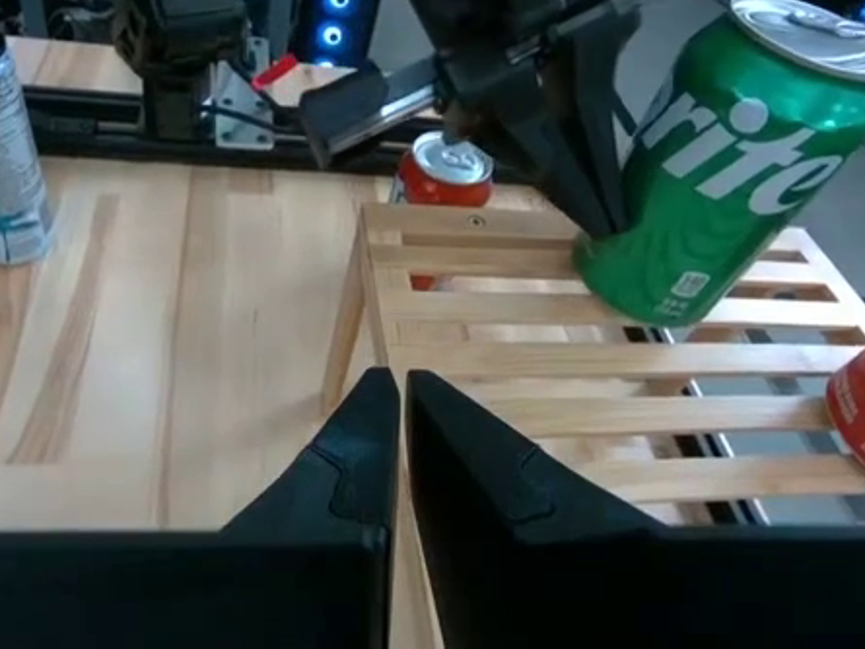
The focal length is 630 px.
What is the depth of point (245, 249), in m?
0.502
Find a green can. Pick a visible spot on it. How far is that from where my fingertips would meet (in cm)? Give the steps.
Where the fingertips would meet: pixel (415, 400), depth ≈ 10.9 cm
Green can: pixel (766, 111), depth ≈ 20.4 cm
Ahead = object depth - fingertip depth = 20.4 - 10.9 = 9.5 cm
Right of the fingertips ≈ 12.4 cm
Down from the fingertips ≈ -7.8 cm
Straight-line distance = √(ahead² + right² + down²) = √(9.5² + 12.4² + (-7.8)²) = 17.5 cm
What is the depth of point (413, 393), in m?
0.095
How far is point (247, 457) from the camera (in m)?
0.387
